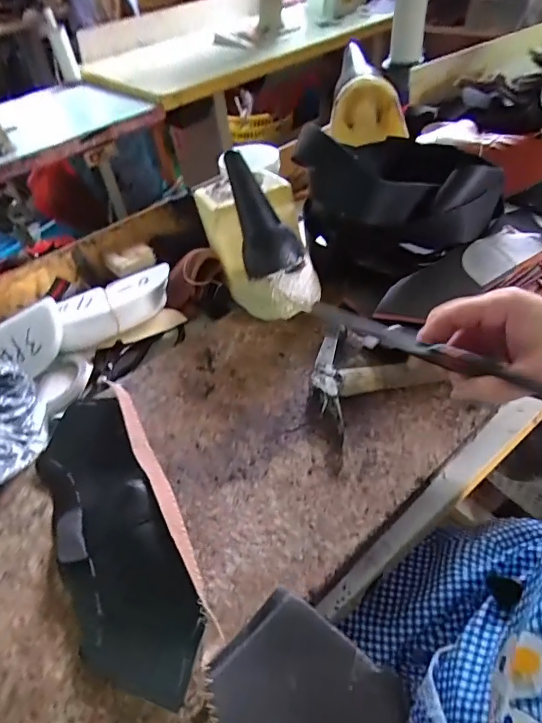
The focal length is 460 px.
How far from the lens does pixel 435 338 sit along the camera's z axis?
1.069 feet

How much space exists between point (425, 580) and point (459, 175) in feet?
1.269

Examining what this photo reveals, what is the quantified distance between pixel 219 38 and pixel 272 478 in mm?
2461

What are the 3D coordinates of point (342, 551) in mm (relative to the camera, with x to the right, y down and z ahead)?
(55, 146, 353)

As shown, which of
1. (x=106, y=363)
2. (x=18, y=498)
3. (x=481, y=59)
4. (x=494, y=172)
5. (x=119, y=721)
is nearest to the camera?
(x=119, y=721)

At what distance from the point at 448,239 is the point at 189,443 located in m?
0.348

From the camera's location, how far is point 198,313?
0.608m

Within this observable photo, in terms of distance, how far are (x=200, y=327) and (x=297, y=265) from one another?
0.154m

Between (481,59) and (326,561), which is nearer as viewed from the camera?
(326,561)

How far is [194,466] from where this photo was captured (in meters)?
0.421

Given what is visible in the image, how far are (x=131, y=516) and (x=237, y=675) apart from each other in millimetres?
152

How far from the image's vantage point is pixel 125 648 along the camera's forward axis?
0.306 metres

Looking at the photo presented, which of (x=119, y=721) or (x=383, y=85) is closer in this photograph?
(x=119, y=721)

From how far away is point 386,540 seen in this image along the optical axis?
383 mm

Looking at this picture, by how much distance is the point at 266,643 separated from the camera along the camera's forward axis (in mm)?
257

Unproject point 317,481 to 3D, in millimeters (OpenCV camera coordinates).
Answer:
(40, 104, 396)

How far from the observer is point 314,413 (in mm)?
443

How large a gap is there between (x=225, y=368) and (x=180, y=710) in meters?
0.302

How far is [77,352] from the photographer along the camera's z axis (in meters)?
0.558

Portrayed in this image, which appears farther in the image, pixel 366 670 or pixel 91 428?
pixel 91 428

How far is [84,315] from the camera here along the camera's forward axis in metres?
0.571

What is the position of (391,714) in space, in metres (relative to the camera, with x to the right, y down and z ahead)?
(0.062, 0.181, 0.235)

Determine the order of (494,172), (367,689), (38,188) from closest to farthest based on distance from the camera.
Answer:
1. (367,689)
2. (494,172)
3. (38,188)
